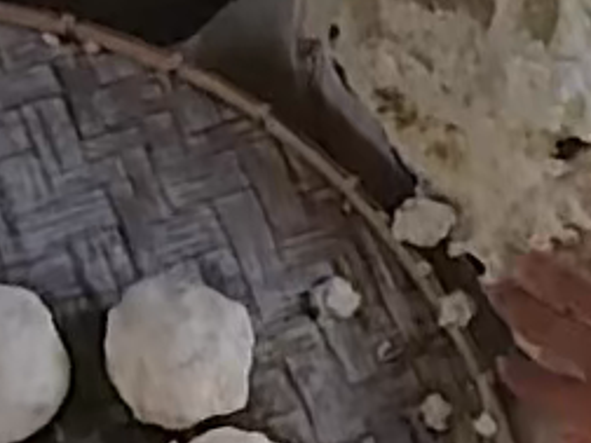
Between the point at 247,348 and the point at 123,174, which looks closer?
the point at 247,348

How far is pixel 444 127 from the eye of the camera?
703mm

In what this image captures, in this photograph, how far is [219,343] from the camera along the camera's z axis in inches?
25.38

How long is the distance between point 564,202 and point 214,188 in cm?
19.3

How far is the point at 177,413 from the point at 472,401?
0.540 feet

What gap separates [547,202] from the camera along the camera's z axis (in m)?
0.690

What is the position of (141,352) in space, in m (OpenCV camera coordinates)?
(-0.075, 0.064, 0.644)

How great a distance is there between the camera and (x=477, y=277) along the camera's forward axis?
71.4cm

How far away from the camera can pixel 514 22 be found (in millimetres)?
690

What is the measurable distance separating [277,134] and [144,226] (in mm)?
97

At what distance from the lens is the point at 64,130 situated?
745mm

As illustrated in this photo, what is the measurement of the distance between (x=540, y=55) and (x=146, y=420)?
27.4cm

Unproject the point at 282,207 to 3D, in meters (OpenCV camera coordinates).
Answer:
(-0.007, -0.008, 0.740)

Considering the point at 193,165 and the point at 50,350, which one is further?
the point at 193,165

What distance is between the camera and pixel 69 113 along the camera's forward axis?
0.749m

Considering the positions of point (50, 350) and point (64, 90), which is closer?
point (50, 350)

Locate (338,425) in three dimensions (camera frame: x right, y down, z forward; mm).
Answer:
(23, 107, 689)

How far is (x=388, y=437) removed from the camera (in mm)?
690

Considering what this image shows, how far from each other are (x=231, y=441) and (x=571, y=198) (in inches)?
8.51

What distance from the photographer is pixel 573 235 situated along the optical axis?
0.685m

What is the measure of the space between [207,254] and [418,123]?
0.135 meters
